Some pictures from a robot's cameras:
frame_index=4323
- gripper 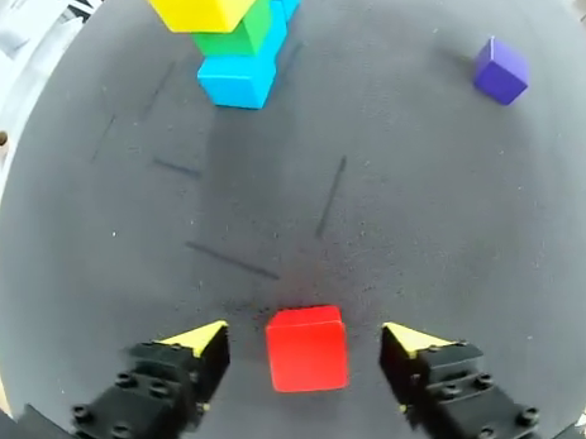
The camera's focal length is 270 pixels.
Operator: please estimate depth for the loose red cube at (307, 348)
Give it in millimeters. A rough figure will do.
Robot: 93 millimetres
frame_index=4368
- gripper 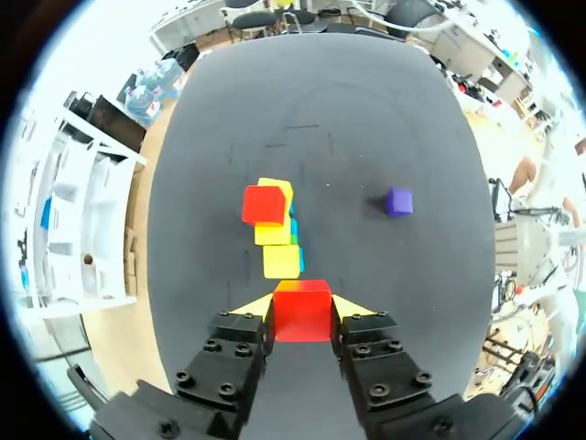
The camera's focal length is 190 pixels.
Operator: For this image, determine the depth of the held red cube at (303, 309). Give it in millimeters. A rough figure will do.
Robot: 95 millimetres
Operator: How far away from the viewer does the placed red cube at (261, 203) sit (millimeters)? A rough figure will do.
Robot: 151 millimetres
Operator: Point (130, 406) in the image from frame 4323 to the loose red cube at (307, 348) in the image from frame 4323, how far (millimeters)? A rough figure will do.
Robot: 67 millimetres
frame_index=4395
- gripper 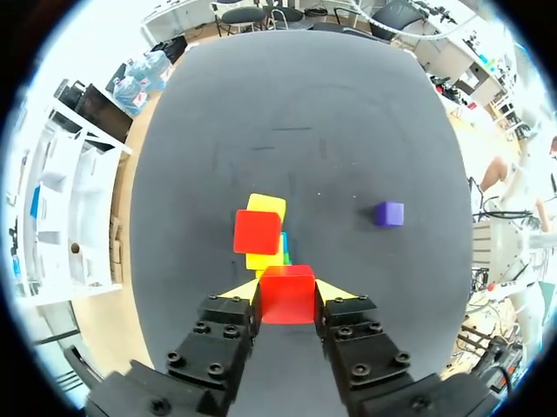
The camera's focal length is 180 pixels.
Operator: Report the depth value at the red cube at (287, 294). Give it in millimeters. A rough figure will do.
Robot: 96 millimetres
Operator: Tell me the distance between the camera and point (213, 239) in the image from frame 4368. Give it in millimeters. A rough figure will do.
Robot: 270 millimetres
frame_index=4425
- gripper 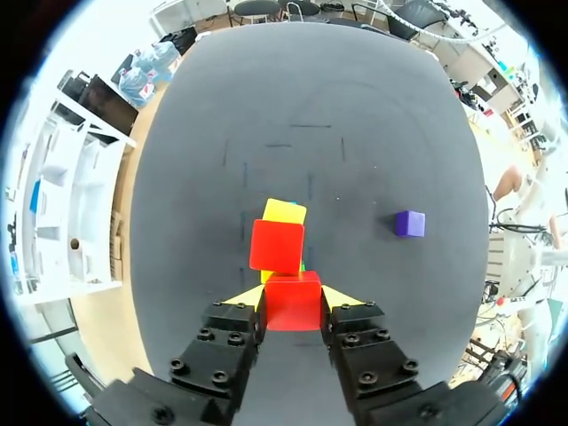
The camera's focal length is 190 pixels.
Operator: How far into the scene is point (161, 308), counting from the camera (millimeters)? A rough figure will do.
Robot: 215 millimetres
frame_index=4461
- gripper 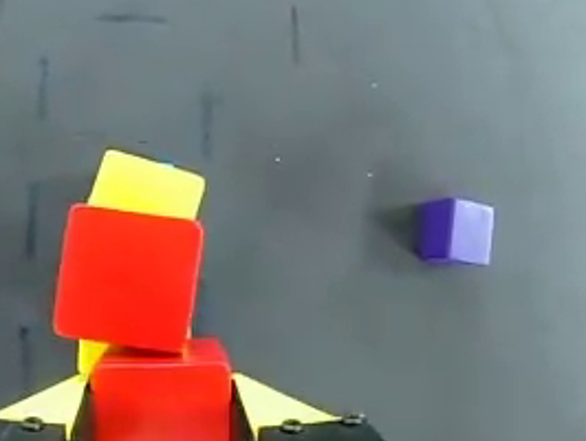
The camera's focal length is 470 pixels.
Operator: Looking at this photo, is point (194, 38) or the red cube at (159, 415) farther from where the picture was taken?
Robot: Point (194, 38)
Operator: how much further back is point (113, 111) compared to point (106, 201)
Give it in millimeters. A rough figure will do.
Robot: 82 millimetres
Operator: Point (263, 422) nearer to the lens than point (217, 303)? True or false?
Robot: True
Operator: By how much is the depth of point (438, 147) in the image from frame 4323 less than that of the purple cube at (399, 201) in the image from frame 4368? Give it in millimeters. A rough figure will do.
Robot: 102 millimetres
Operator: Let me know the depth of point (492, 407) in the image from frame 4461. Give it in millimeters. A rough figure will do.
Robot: 264 millimetres
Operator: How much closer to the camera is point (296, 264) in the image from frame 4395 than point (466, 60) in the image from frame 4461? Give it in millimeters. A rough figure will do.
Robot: 39 millimetres
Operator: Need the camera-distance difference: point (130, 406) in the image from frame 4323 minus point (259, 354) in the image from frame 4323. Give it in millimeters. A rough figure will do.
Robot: -76 millimetres
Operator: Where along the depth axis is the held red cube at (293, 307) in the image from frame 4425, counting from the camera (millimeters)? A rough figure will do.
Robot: 95 millimetres
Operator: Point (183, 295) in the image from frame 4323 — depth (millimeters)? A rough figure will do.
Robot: 129 millimetres
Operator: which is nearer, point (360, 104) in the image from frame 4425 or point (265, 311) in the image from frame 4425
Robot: Point (265, 311) in the image from frame 4425
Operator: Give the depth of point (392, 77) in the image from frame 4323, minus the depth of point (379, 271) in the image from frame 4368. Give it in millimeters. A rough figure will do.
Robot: -113 millimetres
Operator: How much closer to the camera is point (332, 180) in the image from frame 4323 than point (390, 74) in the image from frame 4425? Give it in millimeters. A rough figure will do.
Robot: 124 millimetres
